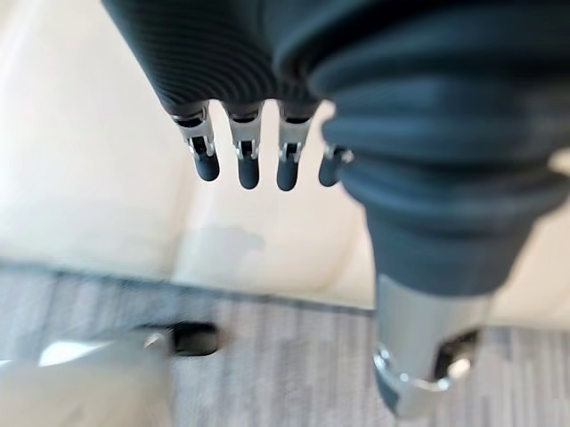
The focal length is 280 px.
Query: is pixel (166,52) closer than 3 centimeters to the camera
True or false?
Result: false
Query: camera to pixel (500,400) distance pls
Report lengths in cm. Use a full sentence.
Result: The z-distance from the camera to pixel (500,400) is 82.4 centimeters.
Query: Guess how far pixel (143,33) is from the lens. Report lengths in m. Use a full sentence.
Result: Seen from the camera, pixel (143,33) lies at a depth of 0.062 meters.
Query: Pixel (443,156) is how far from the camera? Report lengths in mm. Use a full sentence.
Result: In camera coordinates, pixel (443,156) has a depth of 49 millimeters.
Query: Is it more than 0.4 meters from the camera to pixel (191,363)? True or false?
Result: true
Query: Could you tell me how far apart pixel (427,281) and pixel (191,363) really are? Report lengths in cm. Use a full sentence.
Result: The distance of pixel (427,281) from pixel (191,363) is about 57.3 centimeters.
